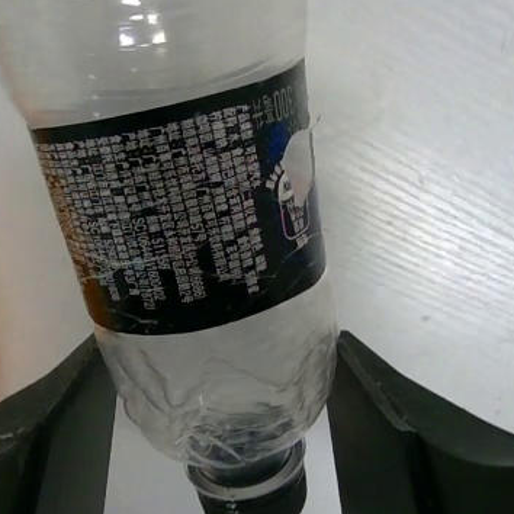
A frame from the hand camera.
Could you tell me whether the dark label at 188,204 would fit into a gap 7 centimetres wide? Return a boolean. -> True
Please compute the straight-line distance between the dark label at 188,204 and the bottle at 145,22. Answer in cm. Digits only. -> 3
